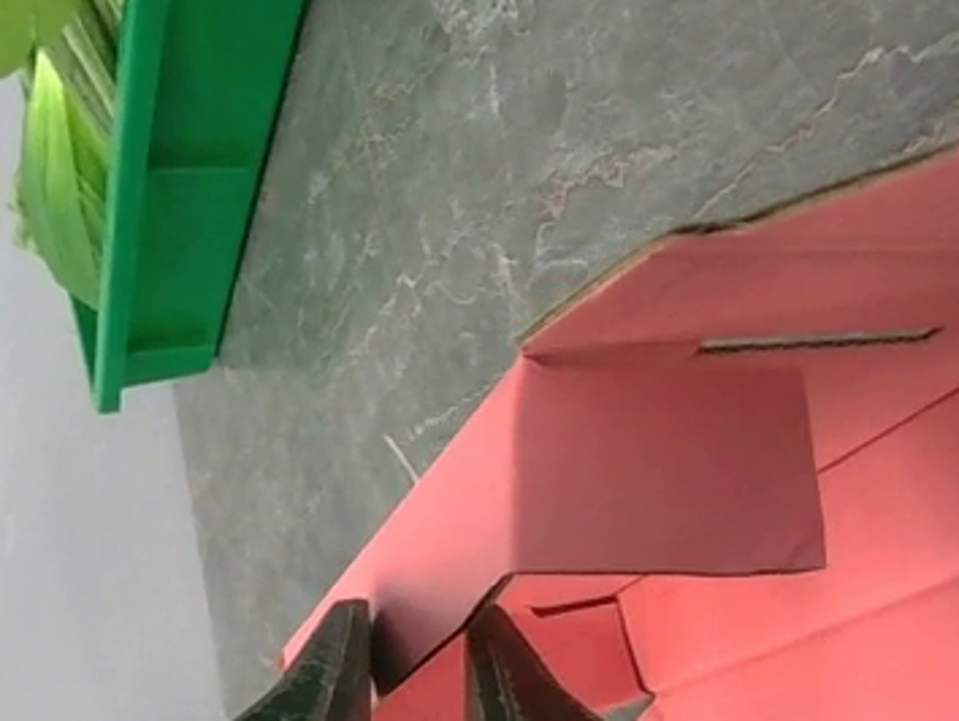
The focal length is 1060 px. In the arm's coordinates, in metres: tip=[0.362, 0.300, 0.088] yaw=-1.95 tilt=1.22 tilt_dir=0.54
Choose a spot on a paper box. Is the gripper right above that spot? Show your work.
Paper box: pixel (884, 546)
Going straight down, the gripper lands at: (813, 555)
Error right in the image ≈ 0.015 m
Error up in the image ≈ 0.006 m
Image right, in the arm's axes = (cos(yaw), sin(yaw)) = (cos(-1.95), sin(-1.95)) = (-0.370, -0.929)
Image up, in the arm's axes = (-sin(yaw), cos(yaw)) = (0.929, -0.370)
Move = error right × image right + error up × image up = 0.015 × (-0.370, -0.929) + 0.006 × (0.929, -0.370) = (0.000, -0.016) m
Target = tip + move = (0.362, 0.300) + (0.000, -0.016) = (0.362, 0.284) m
Length of the move = √(0.000² + (-0.016)²) = 0.016 m
Lined up (within 0.02 m)? 0.016 < 0.02, so yes
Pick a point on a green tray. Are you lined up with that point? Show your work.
Green tray: pixel (215, 4)
Going straight down, the gripper lands at: (813, 555)
Error right in the image ≈ -0.228 m
Error up in the image ≈ 0.118 m
Image right, in the arm's axes = (cos(yaw), sin(yaw)) = (cos(-1.95), sin(-1.95)) = (-0.370, -0.929)
Image up, in the arm's axes = (-sin(yaw), cos(yaw)) = (0.929, -0.370)
Move = error right × image right + error up × image up = -0.228 × (-0.370, -0.929) + 0.118 × (0.929, -0.370) = (0.194, 0.168) m
Target = tip + move = (0.362, 0.300) + (0.194, 0.168) = (0.556, 0.468) m
Length of the move = √(0.194² + 0.168²) = 0.257 m
Lined up (within 0.02 m)? 0.257 ≥ 0.02, so no
